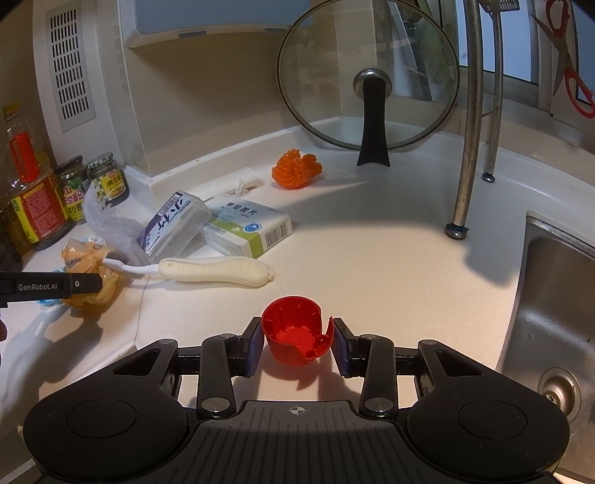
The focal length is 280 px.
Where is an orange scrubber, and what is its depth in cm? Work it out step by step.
Location: (295, 169)
Edges: (278, 185), (313, 154)
Size in pixels = √((313 - 278)² + (185 - 154)²) = 47 px
True size ≈ 7.0 cm
Distance from the camera = focal length × true size / size in pixels = 280 × 7.0 / 47 = 41.7 cm
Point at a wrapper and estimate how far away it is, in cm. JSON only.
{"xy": [93, 260], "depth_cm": 22.4}
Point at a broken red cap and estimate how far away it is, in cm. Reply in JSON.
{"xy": [292, 328], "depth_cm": 14.6}
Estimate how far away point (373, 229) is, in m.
0.308
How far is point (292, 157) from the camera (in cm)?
39.6
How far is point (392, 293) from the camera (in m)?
0.229
